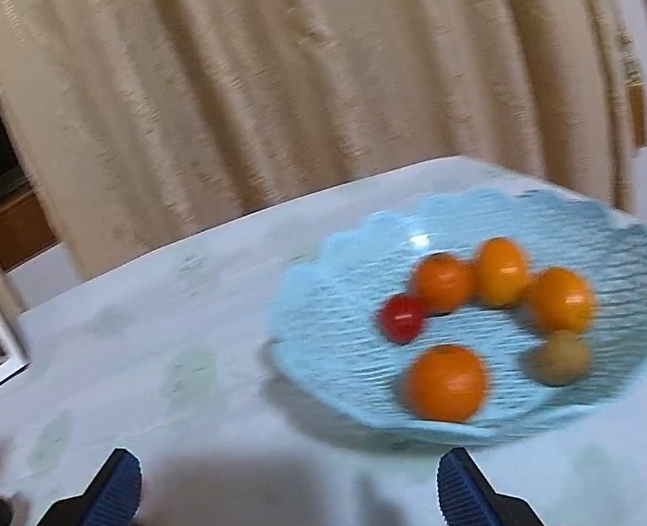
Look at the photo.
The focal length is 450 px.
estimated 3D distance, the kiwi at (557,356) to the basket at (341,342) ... 4.7 in
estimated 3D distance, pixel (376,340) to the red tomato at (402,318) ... 0.8 in
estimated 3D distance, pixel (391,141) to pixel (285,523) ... 29.9 in
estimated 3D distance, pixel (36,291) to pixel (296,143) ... 22.8 in
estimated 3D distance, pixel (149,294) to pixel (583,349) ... 16.1 in
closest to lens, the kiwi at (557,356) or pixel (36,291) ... the kiwi at (557,356)
